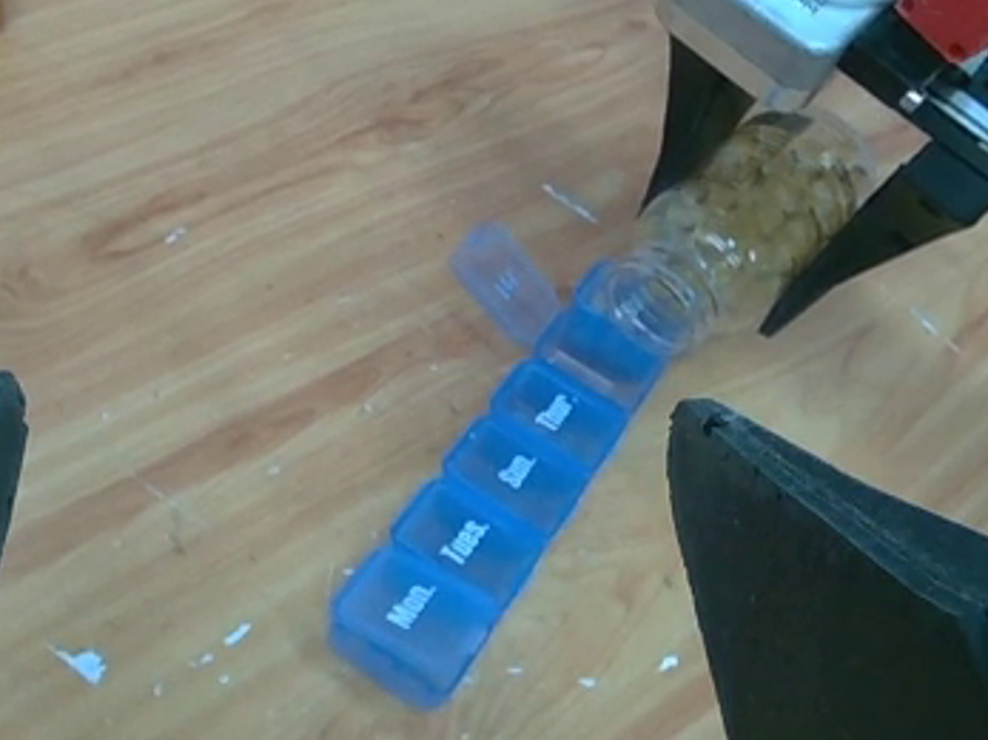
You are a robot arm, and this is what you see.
Q: How big is the bottle at (738, 226) along its longest side? (Unit: centimetres) Answer in a sentence.
A: The actual length of the bottle at (738, 226) is close to 9.6 cm.
Q: How much is the width of the bottle at (738, 226)? (Unit: centimetres) Answer in a sentence.
A: The bottle at (738, 226) measures 4.4 cm across.
Q: What is the Euclidean distance between the bottle at (738, 226) and the organizer at (417, 616)? (Unit: centimetres) Answer in a sentence.
A: The Euclidean distance from the bottle at (738, 226) to the organizer at (417, 616) measures 15.5 cm.
Q: Tell me the distance from the viewpoint to the organizer at (417, 616). (Unit: centimetres) Answer in a sentence.
A: Relative to the camera, the organizer at (417, 616) sits at a depth of 29.1 cm.
